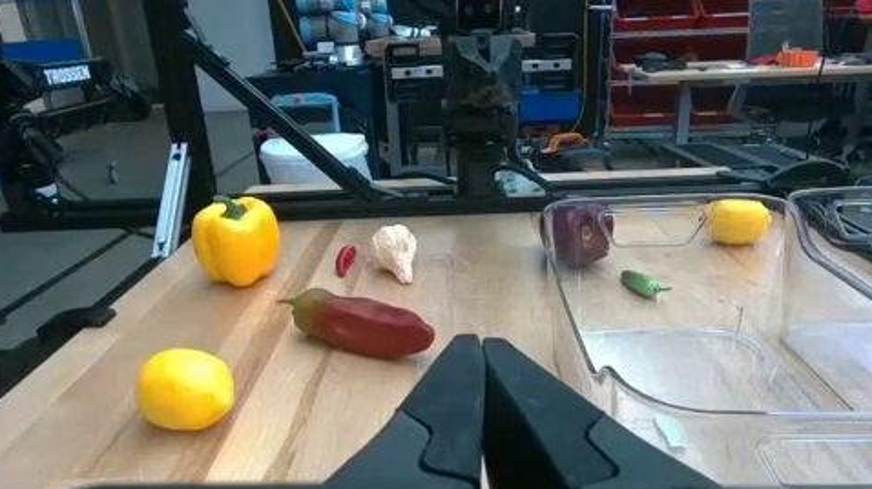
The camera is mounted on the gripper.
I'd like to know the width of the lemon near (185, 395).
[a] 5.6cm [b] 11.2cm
[a]
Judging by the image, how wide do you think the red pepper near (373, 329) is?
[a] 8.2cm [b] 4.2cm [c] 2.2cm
[b]
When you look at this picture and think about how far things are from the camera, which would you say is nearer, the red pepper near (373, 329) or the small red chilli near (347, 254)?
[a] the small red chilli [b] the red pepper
[b]
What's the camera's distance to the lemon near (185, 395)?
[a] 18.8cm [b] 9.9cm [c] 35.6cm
[c]
